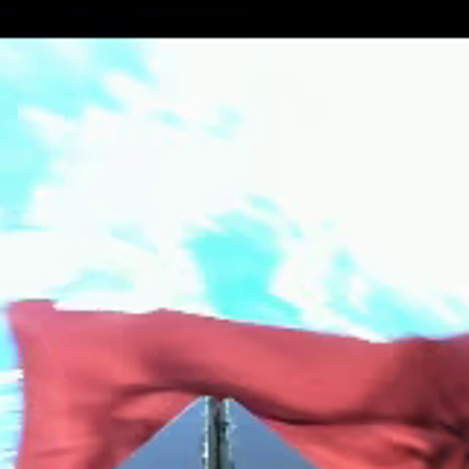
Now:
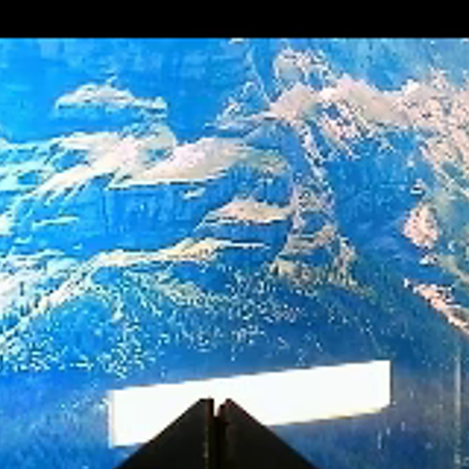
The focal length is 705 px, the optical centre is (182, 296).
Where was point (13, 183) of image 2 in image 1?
out of view
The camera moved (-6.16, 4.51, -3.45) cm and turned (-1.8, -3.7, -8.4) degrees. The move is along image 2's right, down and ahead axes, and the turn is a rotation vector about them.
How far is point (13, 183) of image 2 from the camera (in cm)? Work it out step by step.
In image 1: out of view, so can't triangulate
Estimated depth ~ 46.3 cm
